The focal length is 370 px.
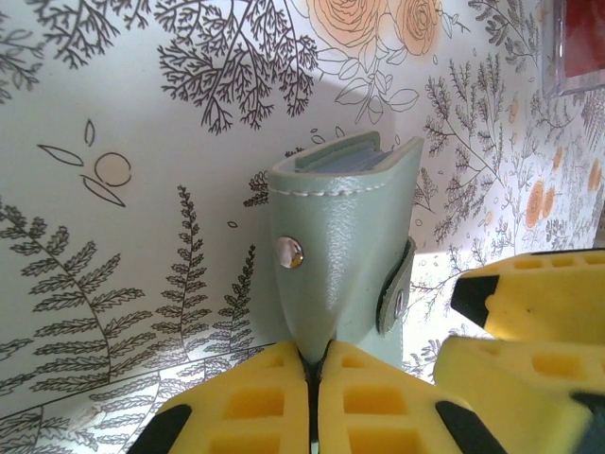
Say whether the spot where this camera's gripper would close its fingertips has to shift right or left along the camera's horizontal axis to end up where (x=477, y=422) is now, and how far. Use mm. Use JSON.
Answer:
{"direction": "right", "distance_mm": 25}

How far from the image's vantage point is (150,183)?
0.277ft

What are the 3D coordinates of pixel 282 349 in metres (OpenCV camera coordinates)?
(-0.006, 0.028, 0.086)

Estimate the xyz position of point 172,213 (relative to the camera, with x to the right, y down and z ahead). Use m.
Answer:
(-0.032, -0.003, 0.089)

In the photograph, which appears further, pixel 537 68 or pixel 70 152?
pixel 537 68

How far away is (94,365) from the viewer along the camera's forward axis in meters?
0.08

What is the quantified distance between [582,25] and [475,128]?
0.389 ft

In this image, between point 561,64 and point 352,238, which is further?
point 561,64

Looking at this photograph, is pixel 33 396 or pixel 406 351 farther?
pixel 406 351

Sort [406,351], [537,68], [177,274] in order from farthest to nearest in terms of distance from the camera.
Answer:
[537,68] → [406,351] → [177,274]

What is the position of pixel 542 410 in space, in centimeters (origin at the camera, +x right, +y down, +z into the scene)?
(5.0, 3.9, 7.7)

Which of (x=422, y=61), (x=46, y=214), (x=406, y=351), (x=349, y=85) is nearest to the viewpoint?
(x=46, y=214)

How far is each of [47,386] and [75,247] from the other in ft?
0.10

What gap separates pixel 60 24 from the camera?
2.64 inches

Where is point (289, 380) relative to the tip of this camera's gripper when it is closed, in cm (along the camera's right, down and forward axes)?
(-0.5, -0.5, -2.3)

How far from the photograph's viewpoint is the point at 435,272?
0.20m

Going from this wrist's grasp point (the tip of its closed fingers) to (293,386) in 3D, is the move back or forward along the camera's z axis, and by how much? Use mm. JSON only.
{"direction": "back", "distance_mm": 25}

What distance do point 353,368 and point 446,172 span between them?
134mm

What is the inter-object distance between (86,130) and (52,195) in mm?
15

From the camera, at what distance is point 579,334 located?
0.13 m

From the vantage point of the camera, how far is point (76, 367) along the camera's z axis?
81mm

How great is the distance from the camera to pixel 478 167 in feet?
0.68

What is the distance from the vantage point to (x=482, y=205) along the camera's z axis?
22.3 cm

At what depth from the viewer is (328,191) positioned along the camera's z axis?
7.2 centimetres

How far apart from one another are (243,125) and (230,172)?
0.043 feet

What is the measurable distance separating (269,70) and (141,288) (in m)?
0.07

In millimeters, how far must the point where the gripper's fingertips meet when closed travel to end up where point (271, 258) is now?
35
